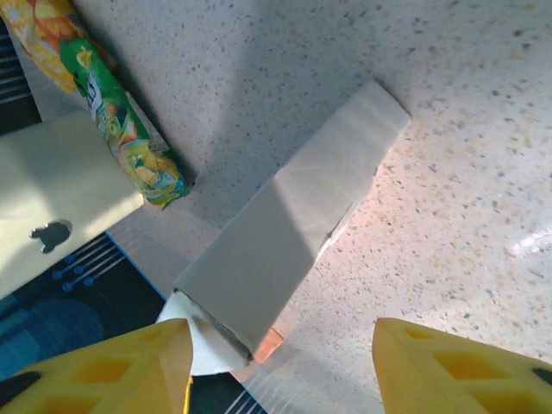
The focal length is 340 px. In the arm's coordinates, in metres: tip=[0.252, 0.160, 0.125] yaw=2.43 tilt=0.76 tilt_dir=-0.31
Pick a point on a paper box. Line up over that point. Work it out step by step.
Paper box: pixel (293, 228)
Going straight down, the gripper lands at: (445, 158)
Error right in the picture ≈ -0.022 m
Error up in the picture ≈ 0.003 m
Picture right, in the arm's axes = (cos(yaw), sin(yaw)) = (cos(2.43), sin(2.43)) = (-0.757, 0.653)
Picture up, in the arm's axes = (-sin(yaw), cos(yaw)) = (-0.653, -0.757)
Move = error right · picture right + error up · picture up = -0.022 · (-0.757, 0.653) + 0.003 · (-0.653, -0.757) = (0.015, -0.017) m
Target = tip + move = (0.252, 0.160) + (0.015, -0.017) = (0.267, 0.143) m
Length of the move = √(0.015² + (-0.017)²) = 0.023 m
Lined up to begin with (within 0.02 m)? 0.023 ≥ 0.02, so no
